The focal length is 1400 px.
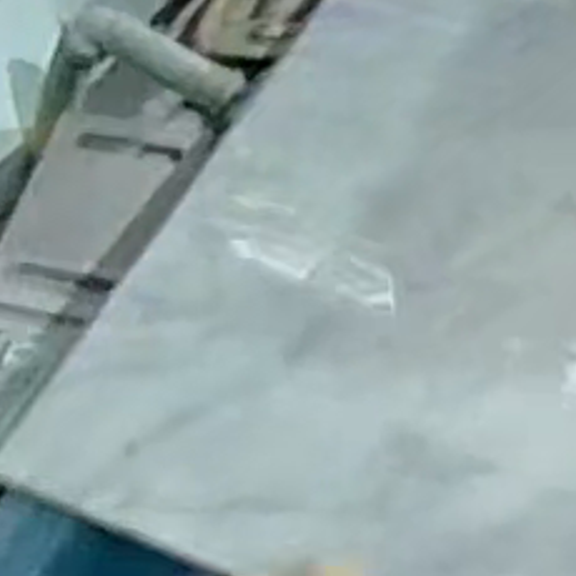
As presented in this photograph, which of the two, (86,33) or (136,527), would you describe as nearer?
(136,527)

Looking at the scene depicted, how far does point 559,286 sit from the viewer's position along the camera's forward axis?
70.5 cm

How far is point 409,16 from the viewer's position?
2.715 feet

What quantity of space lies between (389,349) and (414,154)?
13.3 cm

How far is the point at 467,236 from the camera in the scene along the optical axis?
731 millimetres

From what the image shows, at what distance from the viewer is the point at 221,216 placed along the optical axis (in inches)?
28.71

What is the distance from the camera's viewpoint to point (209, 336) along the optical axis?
2.230 ft

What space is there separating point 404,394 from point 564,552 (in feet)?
0.352

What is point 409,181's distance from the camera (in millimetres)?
753

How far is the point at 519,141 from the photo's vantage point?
0.773 metres

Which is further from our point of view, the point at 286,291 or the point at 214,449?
the point at 286,291

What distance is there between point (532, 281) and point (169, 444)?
20.5 cm

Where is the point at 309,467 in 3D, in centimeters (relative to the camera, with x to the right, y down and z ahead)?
(1.0, 8.0, 63.5)

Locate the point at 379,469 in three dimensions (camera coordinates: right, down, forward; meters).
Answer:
(0.041, 0.081, 0.635)

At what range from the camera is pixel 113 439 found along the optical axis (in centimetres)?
63.5

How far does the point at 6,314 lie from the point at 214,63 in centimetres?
20.3

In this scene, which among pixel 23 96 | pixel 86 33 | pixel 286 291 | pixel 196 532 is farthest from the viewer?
pixel 23 96

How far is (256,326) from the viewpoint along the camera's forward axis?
68.8cm

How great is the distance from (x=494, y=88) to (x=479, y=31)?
0.046 m

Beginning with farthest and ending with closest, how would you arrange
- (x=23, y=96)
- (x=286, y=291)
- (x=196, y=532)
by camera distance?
(x=23, y=96) → (x=286, y=291) → (x=196, y=532)

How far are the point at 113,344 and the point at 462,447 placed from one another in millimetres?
170

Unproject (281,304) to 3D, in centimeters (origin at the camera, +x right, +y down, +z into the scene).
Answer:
(-0.3, 0.8, 69.7)

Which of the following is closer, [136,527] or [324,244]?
[136,527]
